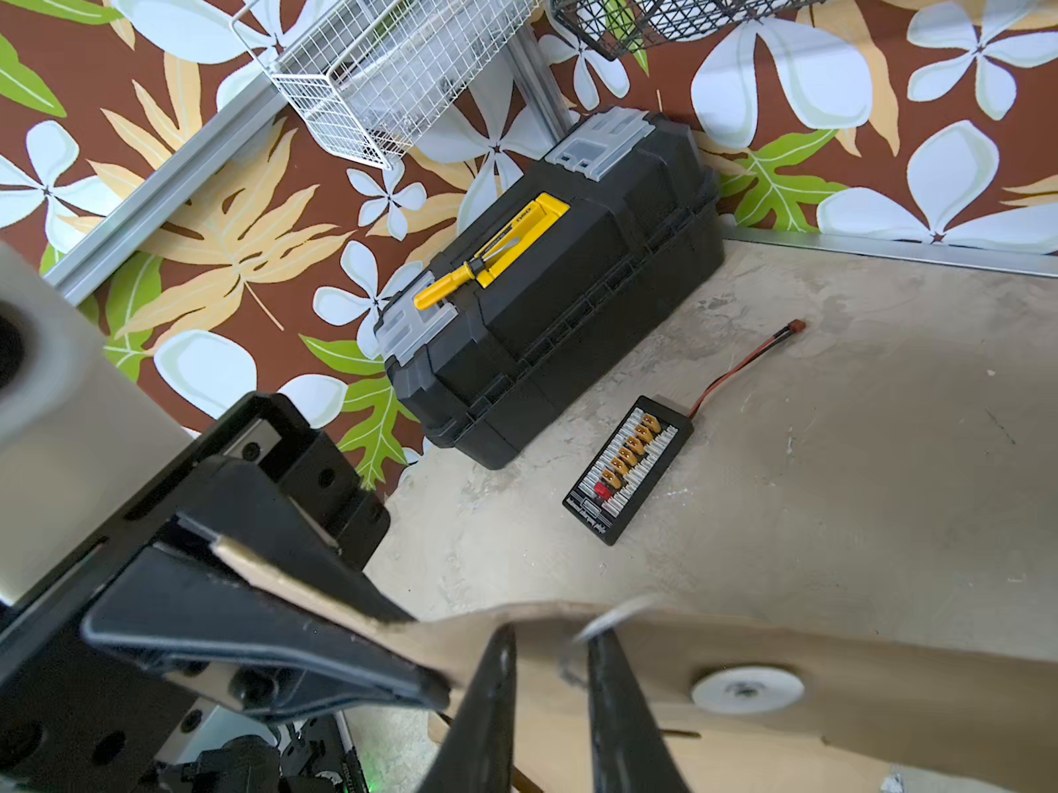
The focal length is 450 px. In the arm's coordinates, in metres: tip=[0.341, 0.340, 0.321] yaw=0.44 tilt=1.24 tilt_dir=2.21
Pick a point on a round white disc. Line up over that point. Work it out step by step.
Round white disc: pixel (748, 689)
Where the gripper would land: (550, 649)
Error right in the image ≈ 0.033 m
Error up in the image ≈ -0.003 m
Image right, in the arm's axes = (cos(yaw), sin(yaw)) = (cos(0.44), sin(0.44)) = (0.905, 0.426)
Image up, in the arm's axes = (-sin(yaw), cos(yaw)) = (-0.426, 0.905)
Move = error right * image right + error up * image up = 0.033 * (0.905, 0.426) + (-0.003) * (-0.426, 0.905) = (0.031, 0.011) m
Goal = tip + move = (0.341, 0.340) + (0.031, 0.011) = (0.372, 0.351) m
Distance to move = sqrt(0.031^2 + 0.011^2) = 0.033 m
Already lined up (within 0.02 m)? 0.033 >= 0.02, so no
